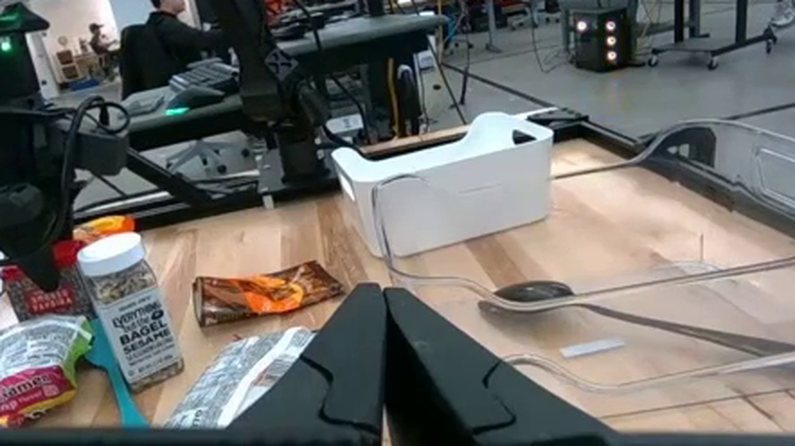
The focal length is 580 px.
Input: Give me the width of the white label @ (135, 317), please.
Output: 0.042 meters or so.
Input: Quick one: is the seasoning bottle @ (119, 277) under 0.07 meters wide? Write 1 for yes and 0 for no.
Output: 1
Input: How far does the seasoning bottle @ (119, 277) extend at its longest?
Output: Estimated 0.114 meters.
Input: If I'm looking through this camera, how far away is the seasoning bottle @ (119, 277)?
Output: Roughly 0.403 meters.
